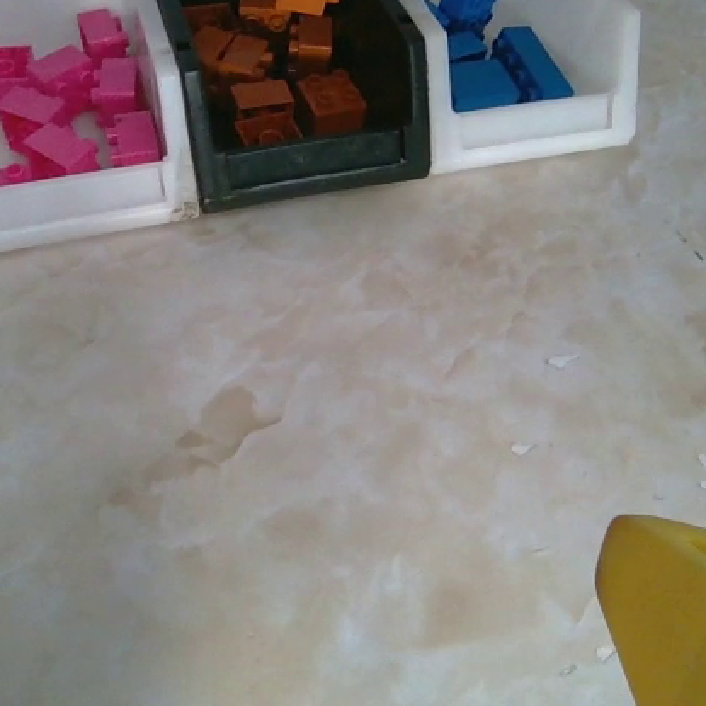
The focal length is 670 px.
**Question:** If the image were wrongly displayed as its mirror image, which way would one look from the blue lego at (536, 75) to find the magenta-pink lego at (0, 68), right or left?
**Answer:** right

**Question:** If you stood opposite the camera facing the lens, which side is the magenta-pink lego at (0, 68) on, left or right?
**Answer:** right

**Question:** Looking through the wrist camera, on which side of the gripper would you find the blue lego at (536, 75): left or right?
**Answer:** right

